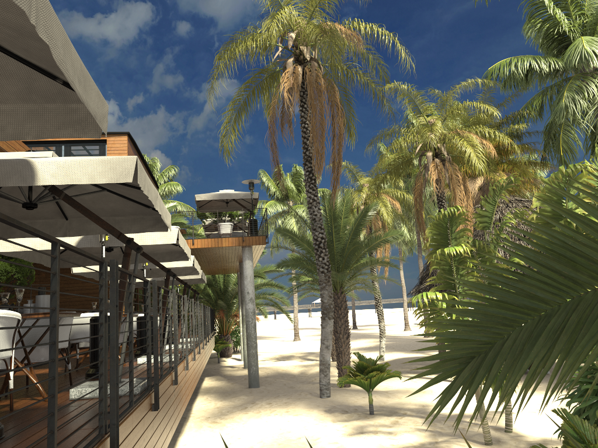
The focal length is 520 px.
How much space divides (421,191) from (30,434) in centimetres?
1490

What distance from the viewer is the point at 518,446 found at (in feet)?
28.0

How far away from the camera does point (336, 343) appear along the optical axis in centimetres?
1622

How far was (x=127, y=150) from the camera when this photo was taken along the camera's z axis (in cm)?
1785

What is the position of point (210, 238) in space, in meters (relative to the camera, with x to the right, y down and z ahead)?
(-3.05, 0.85, 17.86)

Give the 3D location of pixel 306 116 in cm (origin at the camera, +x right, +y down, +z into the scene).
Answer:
(22, -294, 1564)

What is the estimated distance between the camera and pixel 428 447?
8782 mm

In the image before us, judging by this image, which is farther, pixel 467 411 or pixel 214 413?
pixel 214 413

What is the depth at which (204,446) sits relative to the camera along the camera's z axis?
974 cm

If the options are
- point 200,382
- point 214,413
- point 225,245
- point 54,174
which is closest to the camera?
point 54,174

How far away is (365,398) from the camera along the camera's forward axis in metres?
14.0

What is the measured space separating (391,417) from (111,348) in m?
9.33

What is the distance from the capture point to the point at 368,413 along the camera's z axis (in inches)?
469

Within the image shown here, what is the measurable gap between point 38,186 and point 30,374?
199 centimetres

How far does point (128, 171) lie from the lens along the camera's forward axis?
3943 mm

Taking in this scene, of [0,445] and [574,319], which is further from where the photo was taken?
[0,445]

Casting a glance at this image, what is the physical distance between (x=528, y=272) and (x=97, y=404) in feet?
12.4

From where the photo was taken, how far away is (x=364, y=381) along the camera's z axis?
11503 millimetres

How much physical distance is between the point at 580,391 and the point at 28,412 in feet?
16.5

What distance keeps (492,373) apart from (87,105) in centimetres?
215

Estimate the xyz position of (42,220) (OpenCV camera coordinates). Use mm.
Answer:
(-3015, 72, 6082)

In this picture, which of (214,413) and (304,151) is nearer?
(214,413)

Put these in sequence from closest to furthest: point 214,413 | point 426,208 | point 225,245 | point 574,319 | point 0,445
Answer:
point 574,319 < point 0,445 < point 214,413 < point 225,245 < point 426,208
